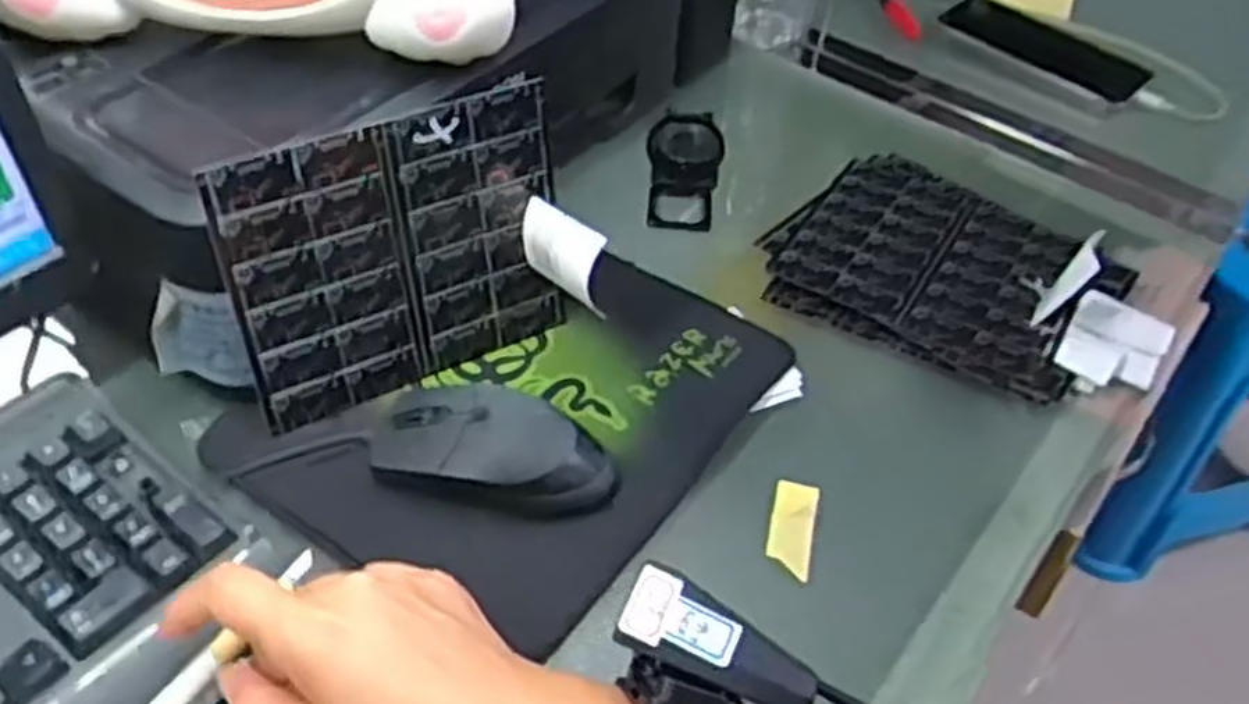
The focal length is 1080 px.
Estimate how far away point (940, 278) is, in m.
0.666
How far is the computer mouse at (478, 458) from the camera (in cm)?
51.4
